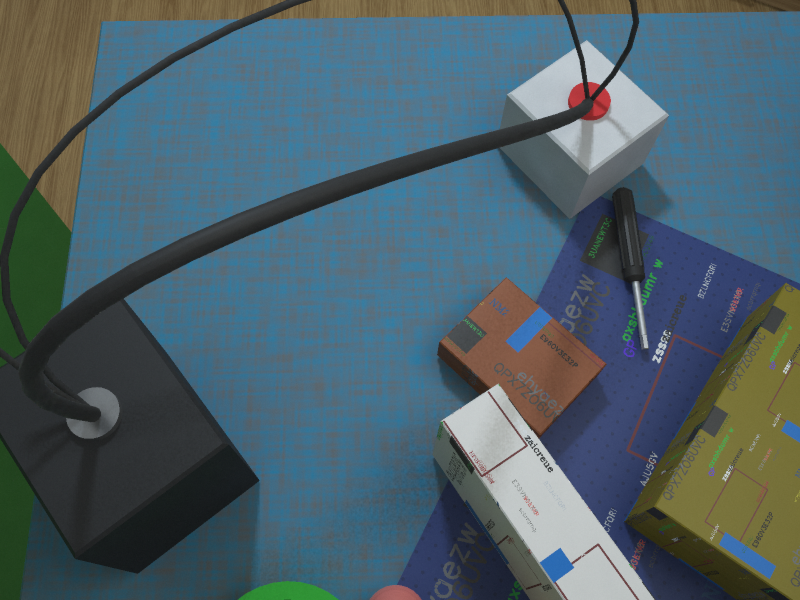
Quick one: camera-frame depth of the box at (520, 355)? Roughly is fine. About 529 mm
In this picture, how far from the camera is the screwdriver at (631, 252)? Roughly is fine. About 573 mm
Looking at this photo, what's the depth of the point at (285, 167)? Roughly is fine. About 617 mm
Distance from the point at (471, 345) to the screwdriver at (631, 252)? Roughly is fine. About 139 mm
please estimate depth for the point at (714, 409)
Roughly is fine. About 478 mm
